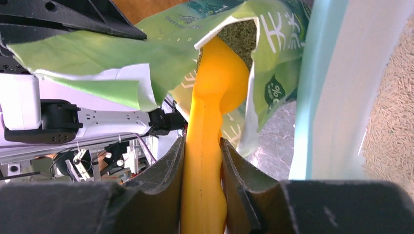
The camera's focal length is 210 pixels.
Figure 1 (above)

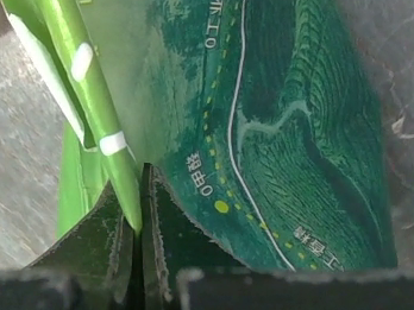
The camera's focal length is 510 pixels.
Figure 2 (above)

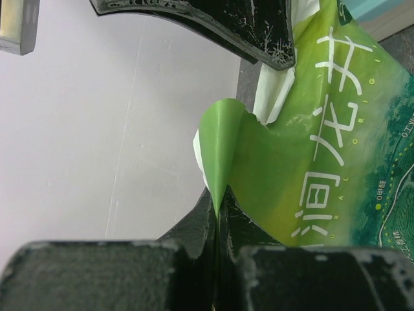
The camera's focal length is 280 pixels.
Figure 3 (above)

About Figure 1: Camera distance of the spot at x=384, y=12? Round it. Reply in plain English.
About 22 cm.

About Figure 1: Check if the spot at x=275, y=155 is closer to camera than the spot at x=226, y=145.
no

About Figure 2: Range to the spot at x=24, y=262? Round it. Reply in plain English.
About 33 cm.

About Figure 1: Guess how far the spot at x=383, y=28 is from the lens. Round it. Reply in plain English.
23 cm or so.

